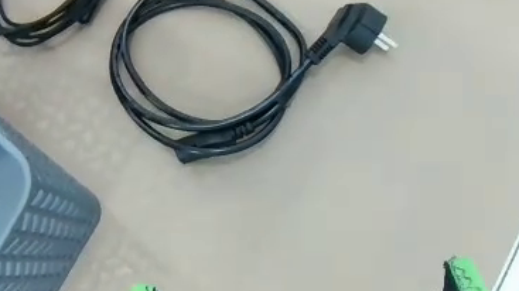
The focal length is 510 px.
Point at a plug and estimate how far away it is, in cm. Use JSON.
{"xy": [355, 26], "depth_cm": 38.2}
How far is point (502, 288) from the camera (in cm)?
49.9
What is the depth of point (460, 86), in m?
0.402
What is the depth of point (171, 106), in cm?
40.5
